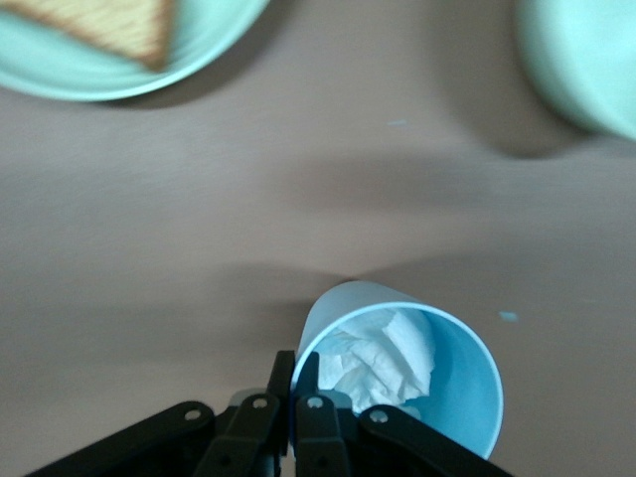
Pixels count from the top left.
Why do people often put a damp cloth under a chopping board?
The damp cloth keeps the board from sliding around while they cut.
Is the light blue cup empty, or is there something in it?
It isn't empty; there is a crumpled white wad inside it.
Tell me how far into the scene the point @ (585, 60) sits, measured from the camera. [millimetres] A rough figure will do.
The distance from the camera to the point @ (585, 60) comes out to 192 mm.
When you look at this photo, can you tell me which of the two, the spot at (448, 463) or the grey-blue cup @ (451, 384), is positioned farther away from the camera that took it?
Checking the spot at (448, 463) against the grey-blue cup @ (451, 384), the farther from the camera turns out to be the grey-blue cup @ (451, 384).
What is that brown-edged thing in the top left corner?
It looks like a slice of bread with a brown crust.
What is the distance between the grey-blue cup @ (451, 384) and the green plate @ (100, 75), measured point to point? [millimetres] A rough figure will do.
As the crow flies, the grey-blue cup @ (451, 384) to the green plate @ (100, 75) is 217 mm.
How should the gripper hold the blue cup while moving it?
It should grip the wall gently but firmly and keep the cup from tipping so that nothing falls out.
